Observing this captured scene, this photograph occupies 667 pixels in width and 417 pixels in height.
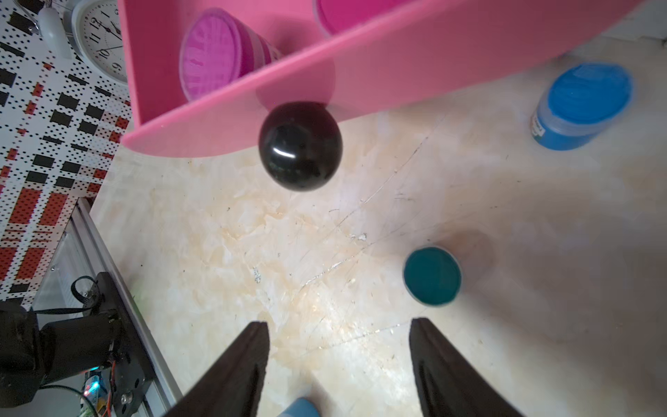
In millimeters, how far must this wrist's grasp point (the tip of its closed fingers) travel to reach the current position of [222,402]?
45

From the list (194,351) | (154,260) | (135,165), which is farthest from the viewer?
(135,165)

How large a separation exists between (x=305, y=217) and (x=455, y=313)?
0.456 ft

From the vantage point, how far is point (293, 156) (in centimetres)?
7.7

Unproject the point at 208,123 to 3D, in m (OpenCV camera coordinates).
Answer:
(-0.048, -0.028, 0.088)

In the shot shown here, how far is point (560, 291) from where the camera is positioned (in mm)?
135

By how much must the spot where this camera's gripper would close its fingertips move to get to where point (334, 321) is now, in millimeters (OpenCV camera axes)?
(-1, 39, 97)

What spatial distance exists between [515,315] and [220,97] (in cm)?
18.7

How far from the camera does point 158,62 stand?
0.385ft

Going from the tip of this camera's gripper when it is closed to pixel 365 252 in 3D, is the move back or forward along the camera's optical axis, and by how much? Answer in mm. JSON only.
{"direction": "forward", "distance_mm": 95}

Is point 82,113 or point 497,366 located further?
point 82,113

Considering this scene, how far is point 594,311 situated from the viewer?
0.13 meters

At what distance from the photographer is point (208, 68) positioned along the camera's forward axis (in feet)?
0.27

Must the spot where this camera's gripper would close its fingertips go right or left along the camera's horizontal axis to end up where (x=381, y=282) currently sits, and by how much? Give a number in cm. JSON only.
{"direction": "right", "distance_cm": 3.5}

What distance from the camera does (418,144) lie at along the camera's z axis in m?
0.18

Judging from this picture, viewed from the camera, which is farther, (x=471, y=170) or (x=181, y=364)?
(x=181, y=364)

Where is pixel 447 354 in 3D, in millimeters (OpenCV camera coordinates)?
(35, 43, 72)

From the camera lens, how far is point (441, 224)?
169 millimetres

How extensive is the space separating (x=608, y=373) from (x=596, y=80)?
0.14 m

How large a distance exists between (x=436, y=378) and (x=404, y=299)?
0.325 feet

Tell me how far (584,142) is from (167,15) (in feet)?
0.80

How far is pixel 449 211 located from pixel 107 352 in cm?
42.3

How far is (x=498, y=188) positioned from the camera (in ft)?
0.51

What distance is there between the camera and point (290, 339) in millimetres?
208

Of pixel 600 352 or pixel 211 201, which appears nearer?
pixel 600 352

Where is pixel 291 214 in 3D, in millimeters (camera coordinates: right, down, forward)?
(-43, 9, 229)

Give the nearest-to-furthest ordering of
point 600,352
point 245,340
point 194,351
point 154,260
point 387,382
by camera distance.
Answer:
1. point 245,340
2. point 600,352
3. point 387,382
4. point 194,351
5. point 154,260
